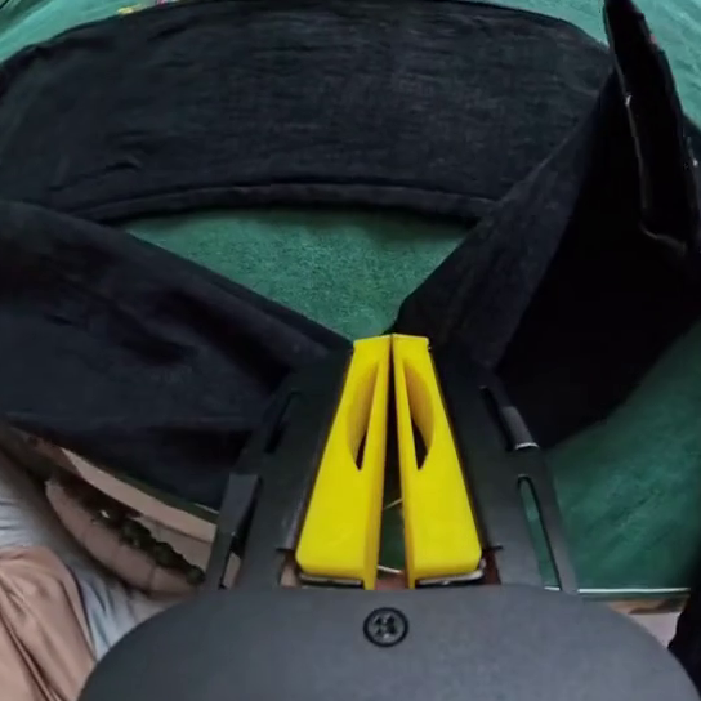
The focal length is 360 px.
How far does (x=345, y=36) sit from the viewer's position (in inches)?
7.29

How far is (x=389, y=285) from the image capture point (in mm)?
185

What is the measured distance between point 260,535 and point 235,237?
0.596ft

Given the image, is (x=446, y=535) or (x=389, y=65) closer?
(x=446, y=535)

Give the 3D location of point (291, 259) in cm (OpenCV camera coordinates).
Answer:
(-3.3, -5.0, 19.8)

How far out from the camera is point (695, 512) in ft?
0.493

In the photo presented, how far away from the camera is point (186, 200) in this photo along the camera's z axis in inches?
8.32

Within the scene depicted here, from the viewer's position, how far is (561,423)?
6.76 inches

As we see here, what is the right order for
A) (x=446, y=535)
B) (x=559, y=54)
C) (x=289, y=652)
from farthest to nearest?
(x=559, y=54) → (x=446, y=535) → (x=289, y=652)

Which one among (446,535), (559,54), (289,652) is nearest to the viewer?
(289,652)

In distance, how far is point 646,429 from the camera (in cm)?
16.1

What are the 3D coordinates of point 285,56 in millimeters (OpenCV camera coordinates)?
(-49, -193, 195)

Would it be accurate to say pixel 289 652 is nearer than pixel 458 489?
Yes

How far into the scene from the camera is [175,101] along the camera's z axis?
21.3 cm

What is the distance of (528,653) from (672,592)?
256 millimetres

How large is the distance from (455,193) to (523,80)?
3.49 inches

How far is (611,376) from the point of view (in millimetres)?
165

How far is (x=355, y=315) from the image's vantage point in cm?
18.9

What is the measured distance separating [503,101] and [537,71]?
34 millimetres

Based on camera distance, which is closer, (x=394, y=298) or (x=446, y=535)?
(x=446, y=535)

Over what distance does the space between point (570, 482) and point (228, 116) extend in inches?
11.99

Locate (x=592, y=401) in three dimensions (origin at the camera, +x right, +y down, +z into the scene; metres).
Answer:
(0.130, 0.028, 0.168)

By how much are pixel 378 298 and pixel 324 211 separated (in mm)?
58
